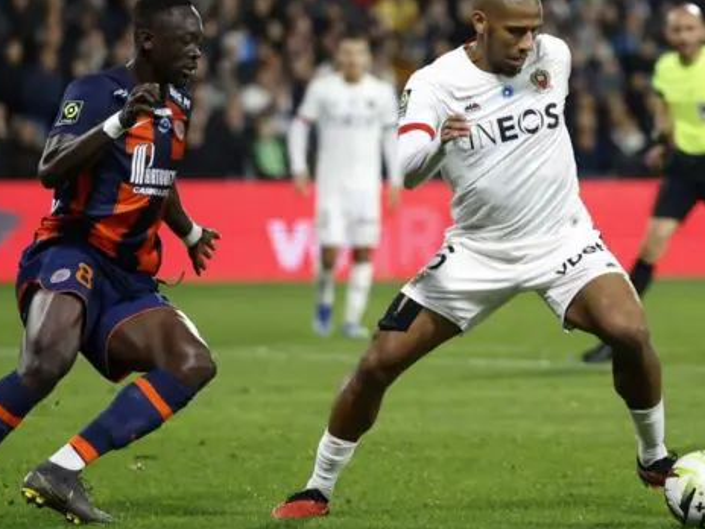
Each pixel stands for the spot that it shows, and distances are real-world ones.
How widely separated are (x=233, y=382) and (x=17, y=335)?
7150mm

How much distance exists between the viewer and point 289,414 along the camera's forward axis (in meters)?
24.4

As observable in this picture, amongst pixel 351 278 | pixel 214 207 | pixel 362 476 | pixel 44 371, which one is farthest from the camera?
pixel 214 207

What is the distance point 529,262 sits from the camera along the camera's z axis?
1692cm

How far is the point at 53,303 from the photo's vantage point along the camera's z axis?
16.1 meters

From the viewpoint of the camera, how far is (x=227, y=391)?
27.0 m

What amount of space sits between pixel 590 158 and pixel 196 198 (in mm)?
7733

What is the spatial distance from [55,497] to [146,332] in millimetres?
978

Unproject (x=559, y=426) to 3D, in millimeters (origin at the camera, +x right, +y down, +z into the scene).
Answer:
(1172, 914, 23034)

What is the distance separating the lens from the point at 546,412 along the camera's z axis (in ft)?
79.8

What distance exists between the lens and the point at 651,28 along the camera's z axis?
5688 centimetres

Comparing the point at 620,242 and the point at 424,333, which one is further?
the point at 620,242

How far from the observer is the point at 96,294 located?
647 inches

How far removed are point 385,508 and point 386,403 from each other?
8267 millimetres

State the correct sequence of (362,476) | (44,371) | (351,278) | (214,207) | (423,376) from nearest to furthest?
(44,371)
(362,476)
(423,376)
(351,278)
(214,207)

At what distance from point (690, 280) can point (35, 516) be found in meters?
32.8

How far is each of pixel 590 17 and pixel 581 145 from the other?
4.31 m

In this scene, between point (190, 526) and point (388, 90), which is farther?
point (388, 90)

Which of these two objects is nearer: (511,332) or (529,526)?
(529,526)

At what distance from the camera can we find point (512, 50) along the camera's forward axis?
16542 mm

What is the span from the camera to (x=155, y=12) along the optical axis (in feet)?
53.2

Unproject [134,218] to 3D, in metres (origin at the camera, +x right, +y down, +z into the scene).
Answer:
(-0.89, -0.19, 16.67)

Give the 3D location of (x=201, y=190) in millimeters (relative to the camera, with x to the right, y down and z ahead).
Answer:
(-1719, -838, 46343)
